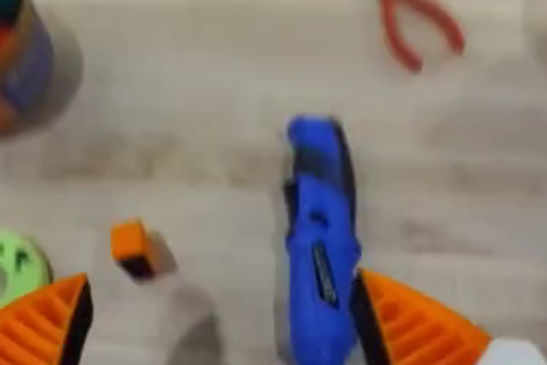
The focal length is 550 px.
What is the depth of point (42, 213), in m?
0.44
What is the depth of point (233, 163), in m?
0.45
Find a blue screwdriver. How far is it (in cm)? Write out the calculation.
Location: (323, 249)
Edge pixels: (291, 263), (358, 261)
Span in pixels = sqrt((358 - 291)^2 + (263 - 261)^2) = 67 px
Actual span ≈ 4.9 cm
Distance = focal length * actual span / span in pixels = 550 * 4.9 / 67 = 40.2 cm
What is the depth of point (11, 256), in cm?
41.2
